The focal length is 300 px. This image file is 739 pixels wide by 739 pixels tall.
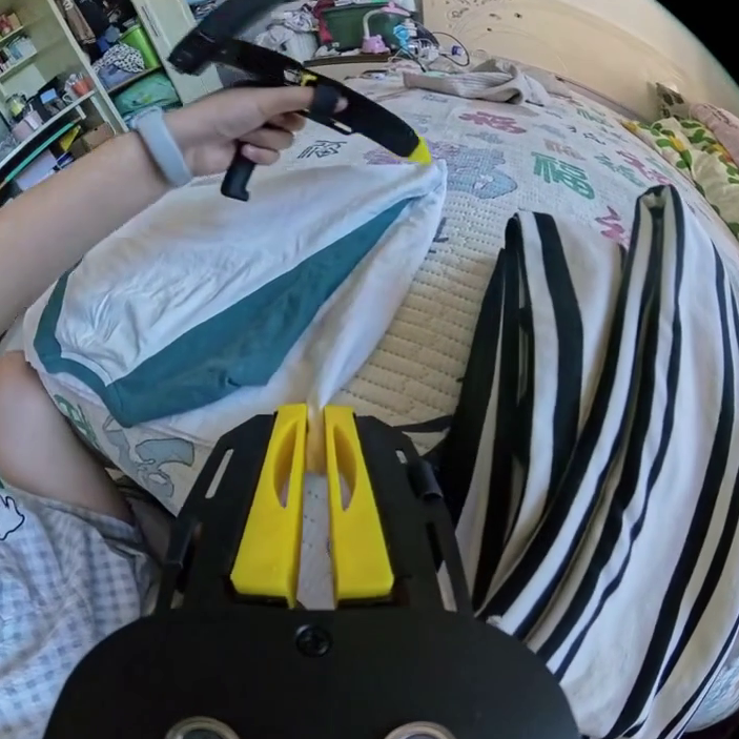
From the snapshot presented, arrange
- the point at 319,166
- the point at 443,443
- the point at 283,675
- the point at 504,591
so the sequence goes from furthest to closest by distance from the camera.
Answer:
the point at 319,166 > the point at 443,443 > the point at 504,591 > the point at 283,675

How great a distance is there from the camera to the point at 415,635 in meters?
0.040

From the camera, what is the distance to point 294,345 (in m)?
0.215

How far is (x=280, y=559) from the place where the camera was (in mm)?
56

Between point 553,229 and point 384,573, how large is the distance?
0.187 meters

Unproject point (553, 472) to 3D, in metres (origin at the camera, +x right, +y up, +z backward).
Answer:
(0.070, -0.035, -0.096)

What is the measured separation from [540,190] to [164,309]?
0.444m

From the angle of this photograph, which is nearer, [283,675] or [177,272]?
[283,675]

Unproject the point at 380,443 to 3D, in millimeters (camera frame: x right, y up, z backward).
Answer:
(4, -24, -96)

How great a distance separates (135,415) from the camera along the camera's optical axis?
19.5cm

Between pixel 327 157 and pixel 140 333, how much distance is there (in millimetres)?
340

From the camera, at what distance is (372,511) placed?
0.071m

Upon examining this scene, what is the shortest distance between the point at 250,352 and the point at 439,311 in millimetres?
146

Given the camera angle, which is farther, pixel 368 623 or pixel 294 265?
pixel 294 265

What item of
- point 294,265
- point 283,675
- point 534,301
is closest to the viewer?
point 283,675

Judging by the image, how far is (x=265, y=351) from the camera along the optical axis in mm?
207

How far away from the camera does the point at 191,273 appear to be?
0.845ft

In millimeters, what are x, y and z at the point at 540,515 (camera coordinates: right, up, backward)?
(65, -50, -92)

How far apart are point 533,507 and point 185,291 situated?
308 millimetres

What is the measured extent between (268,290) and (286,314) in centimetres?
3.6

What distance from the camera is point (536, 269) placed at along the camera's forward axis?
0.453ft

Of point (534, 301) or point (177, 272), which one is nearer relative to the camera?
point (534, 301)

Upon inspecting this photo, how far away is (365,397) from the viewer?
19.6 centimetres
